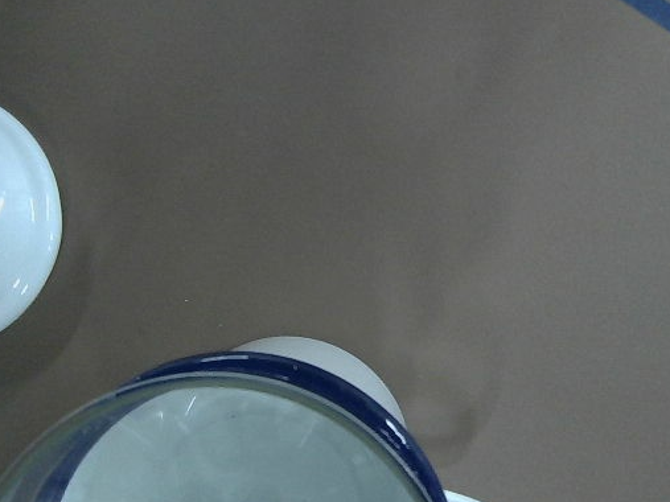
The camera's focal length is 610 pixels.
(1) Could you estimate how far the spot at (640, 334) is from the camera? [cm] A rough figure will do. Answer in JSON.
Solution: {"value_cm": 24}
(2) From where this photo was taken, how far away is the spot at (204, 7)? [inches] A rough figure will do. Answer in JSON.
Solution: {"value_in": 10}
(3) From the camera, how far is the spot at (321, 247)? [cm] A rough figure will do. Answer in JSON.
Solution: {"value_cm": 25}
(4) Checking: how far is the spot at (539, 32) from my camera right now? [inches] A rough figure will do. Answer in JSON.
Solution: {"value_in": 10}
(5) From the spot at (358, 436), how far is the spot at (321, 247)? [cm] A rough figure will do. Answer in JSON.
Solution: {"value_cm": 10}
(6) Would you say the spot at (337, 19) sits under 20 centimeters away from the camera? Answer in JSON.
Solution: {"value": false}
